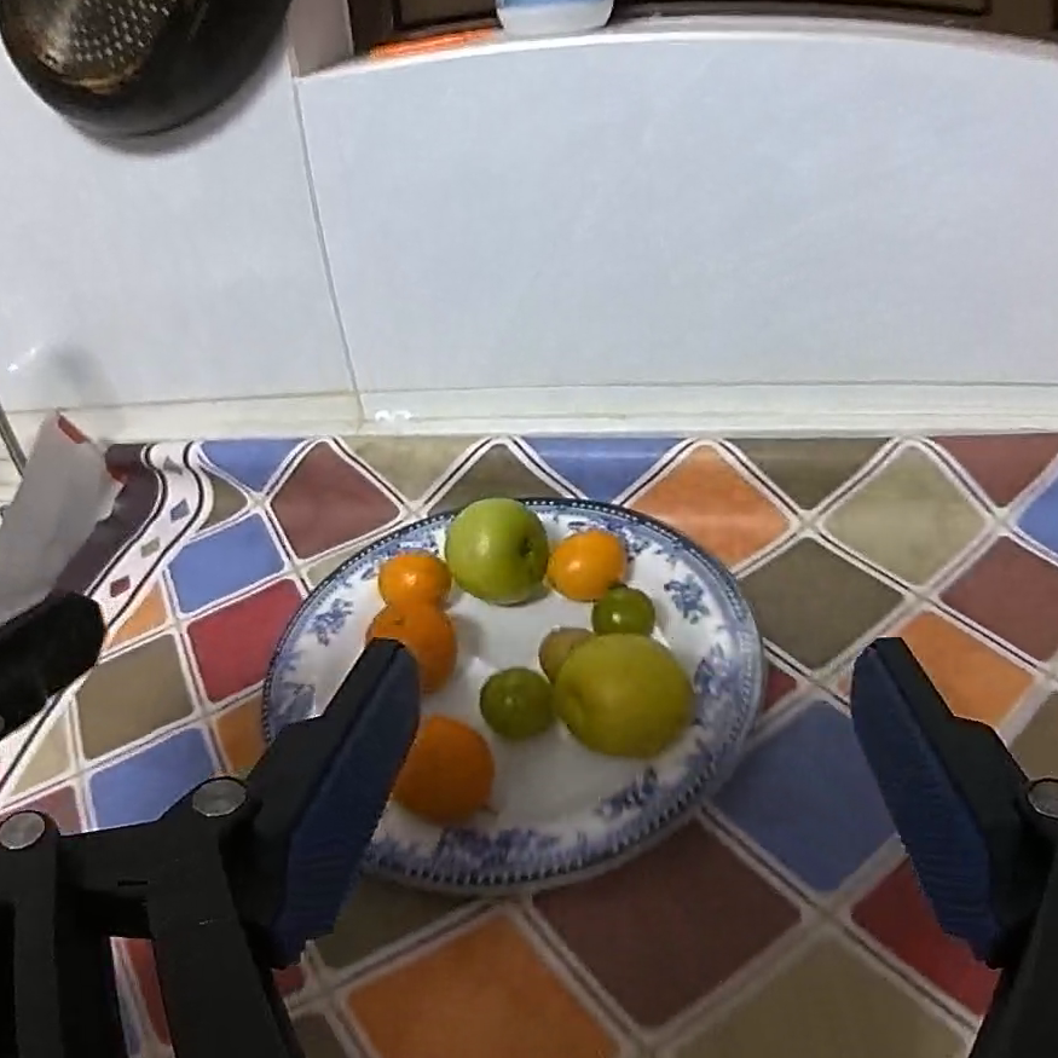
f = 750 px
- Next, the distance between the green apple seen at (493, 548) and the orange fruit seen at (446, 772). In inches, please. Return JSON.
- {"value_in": 4.5}
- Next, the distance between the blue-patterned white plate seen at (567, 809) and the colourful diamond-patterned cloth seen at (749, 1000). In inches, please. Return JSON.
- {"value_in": 3.9}
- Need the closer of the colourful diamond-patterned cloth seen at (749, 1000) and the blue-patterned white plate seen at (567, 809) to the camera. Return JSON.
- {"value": "colourful diamond-patterned cloth"}
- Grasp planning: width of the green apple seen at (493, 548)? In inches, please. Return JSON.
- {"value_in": 1.9}
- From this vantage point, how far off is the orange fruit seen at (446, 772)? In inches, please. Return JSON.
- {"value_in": 9.4}
